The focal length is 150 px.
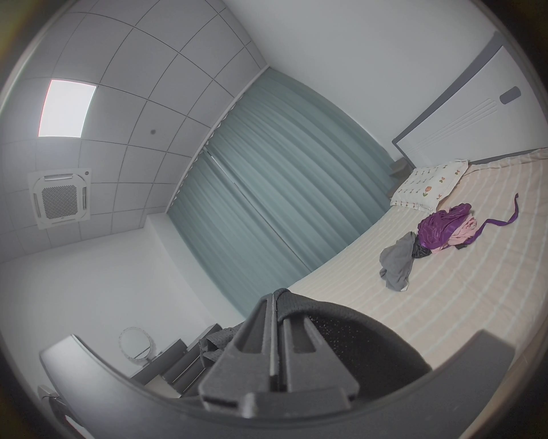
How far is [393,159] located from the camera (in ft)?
4.384

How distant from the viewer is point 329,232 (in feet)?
5.664

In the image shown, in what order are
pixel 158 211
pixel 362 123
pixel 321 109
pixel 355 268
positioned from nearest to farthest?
1. pixel 355 268
2. pixel 362 123
3. pixel 321 109
4. pixel 158 211

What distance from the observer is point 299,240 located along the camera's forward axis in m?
1.866

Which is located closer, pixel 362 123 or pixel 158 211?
pixel 362 123

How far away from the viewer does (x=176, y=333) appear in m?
1.704

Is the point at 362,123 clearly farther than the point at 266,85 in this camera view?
No

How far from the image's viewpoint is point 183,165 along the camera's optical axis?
2.222 m

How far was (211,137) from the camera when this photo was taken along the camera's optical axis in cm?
212.5

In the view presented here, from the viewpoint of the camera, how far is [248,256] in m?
2.172

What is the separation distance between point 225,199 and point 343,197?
1631 millimetres

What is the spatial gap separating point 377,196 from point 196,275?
3.013 metres

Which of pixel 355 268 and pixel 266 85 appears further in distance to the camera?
pixel 266 85

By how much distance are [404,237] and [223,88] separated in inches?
99.69

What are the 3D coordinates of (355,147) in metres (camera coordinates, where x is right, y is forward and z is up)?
(0.958, 1.479, 0.847)

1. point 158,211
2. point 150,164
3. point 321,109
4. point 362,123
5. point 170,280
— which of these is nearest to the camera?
point 362,123

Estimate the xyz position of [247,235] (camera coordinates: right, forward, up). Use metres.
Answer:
(-0.382, 2.127, -0.228)

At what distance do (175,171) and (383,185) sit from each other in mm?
3083

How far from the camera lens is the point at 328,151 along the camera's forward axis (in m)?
1.592

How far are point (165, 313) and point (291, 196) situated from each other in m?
2.689

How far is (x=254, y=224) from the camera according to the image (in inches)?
80.94

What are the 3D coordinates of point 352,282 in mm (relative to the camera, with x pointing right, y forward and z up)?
(489, 813, -391)

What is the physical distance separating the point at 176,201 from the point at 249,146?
1883 millimetres
